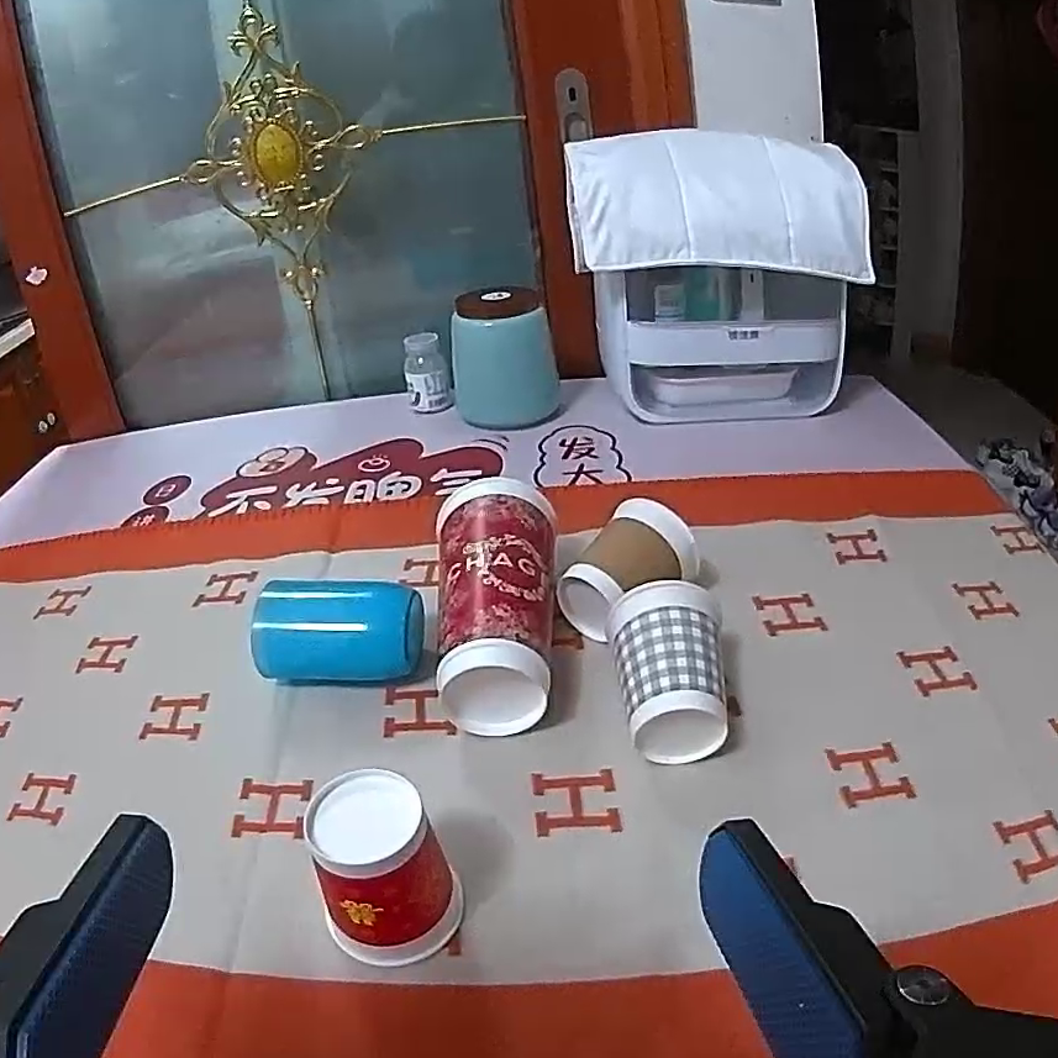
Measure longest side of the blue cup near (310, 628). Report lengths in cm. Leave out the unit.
11.2
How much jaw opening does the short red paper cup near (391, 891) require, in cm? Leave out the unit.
5.7
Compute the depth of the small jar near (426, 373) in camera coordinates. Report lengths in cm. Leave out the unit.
83.5
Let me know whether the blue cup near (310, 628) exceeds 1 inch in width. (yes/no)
yes
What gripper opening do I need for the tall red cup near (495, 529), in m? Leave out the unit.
0.068
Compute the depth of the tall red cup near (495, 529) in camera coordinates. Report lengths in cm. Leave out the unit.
49.2
